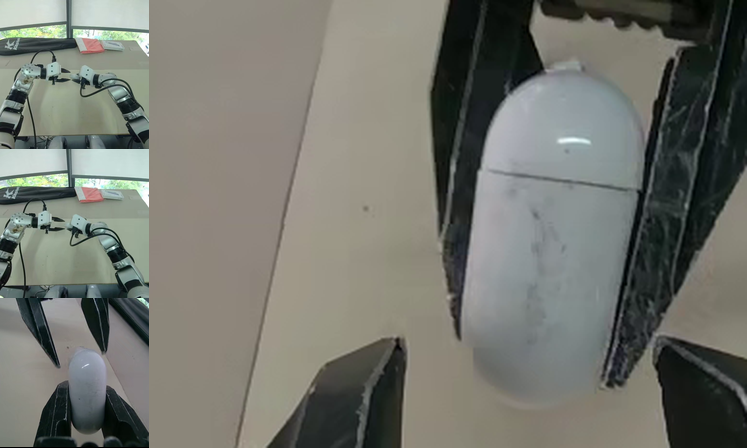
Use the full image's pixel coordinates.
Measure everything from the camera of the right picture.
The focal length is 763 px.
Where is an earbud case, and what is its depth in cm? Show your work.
Position in the image: (552, 231)
Opposite edges: (516, 396), (580, 71)
Size in pixels = √((580 - 516)² + (396 - 71)²) = 331 px
Physical size ≈ 4.6 cm
Depth = focal length × physical size / size in pixels = 763 × 4.6 / 331 = 10.6 cm
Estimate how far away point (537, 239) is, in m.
0.100
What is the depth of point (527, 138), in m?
0.100
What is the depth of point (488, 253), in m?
0.103
